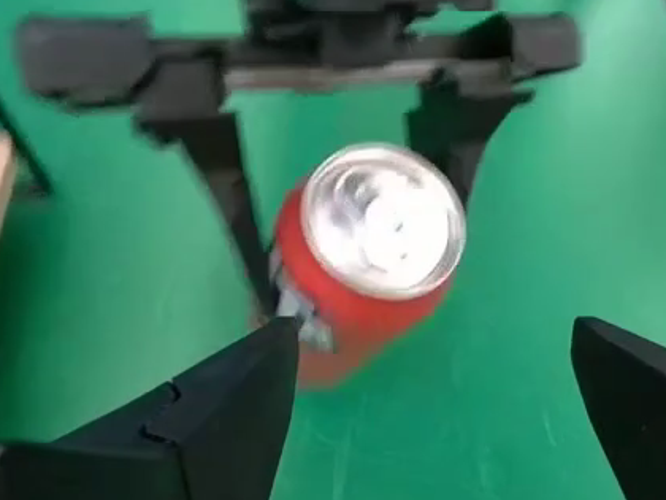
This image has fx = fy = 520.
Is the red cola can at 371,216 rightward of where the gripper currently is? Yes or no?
No
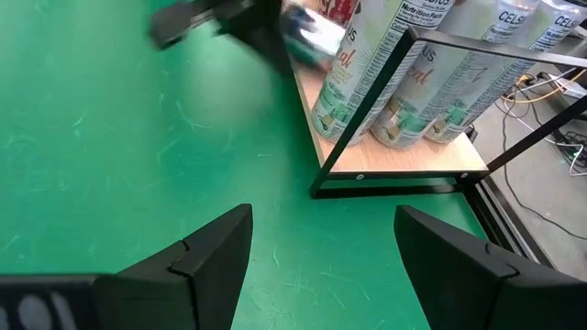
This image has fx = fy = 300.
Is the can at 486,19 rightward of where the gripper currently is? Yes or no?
Yes
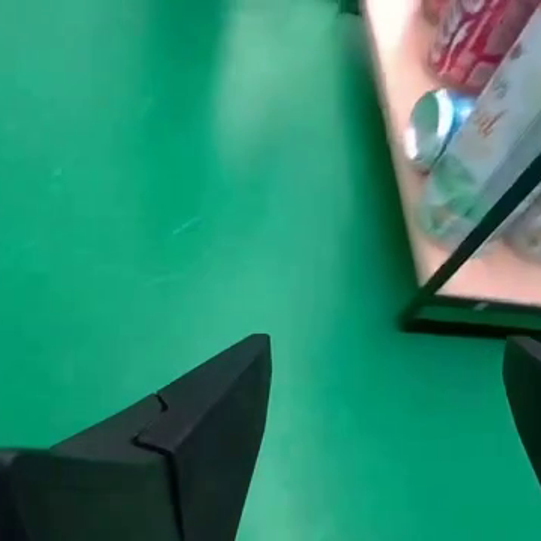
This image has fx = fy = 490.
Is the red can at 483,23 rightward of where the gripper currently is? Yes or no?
Yes
